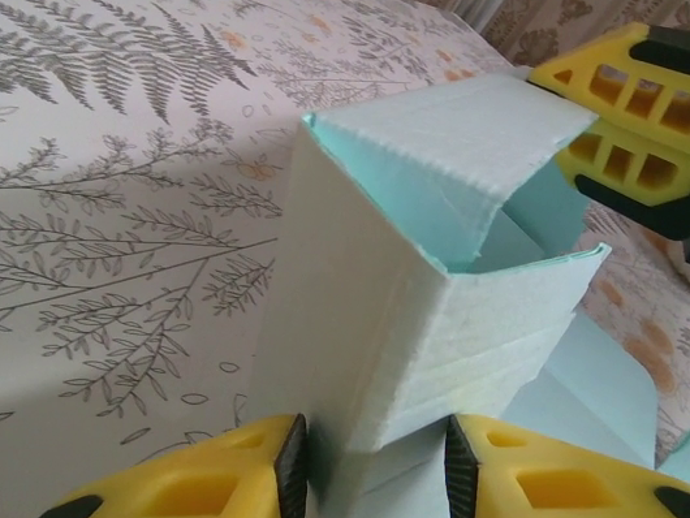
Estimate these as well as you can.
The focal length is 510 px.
sensor-to-spot at pixel column 393, row 21 distance: 51 centimetres
camera depth of the spot at pixel column 397, row 9: 55 centimetres
the spot at pixel column 350, row 26 distance from the spot at pixel column 574, row 500: 43 centimetres
